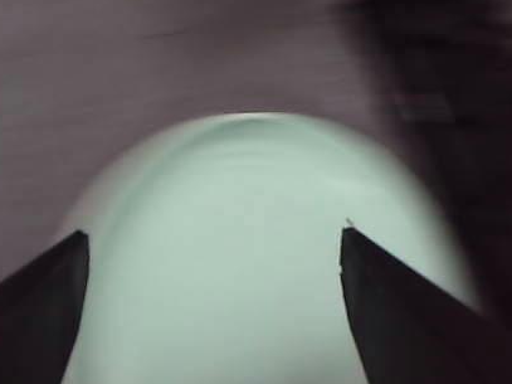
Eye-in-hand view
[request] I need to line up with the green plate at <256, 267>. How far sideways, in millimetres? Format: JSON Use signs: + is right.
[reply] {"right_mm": 21}
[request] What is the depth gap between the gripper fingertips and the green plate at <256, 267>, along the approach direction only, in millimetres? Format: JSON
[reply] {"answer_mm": 136}
